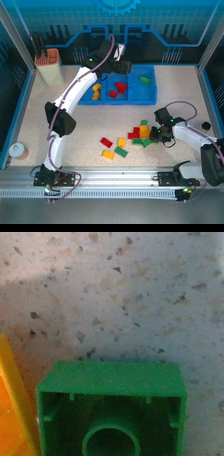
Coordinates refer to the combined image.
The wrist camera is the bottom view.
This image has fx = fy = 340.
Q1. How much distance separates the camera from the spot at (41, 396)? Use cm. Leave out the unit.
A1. 7.2

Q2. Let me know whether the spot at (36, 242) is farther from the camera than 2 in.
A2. Yes

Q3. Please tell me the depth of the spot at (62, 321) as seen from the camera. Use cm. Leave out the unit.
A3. 9.4

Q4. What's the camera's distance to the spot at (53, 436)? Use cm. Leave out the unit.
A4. 7.9

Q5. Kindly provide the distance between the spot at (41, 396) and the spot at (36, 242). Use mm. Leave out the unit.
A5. 42

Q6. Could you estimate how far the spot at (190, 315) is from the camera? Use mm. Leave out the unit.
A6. 87

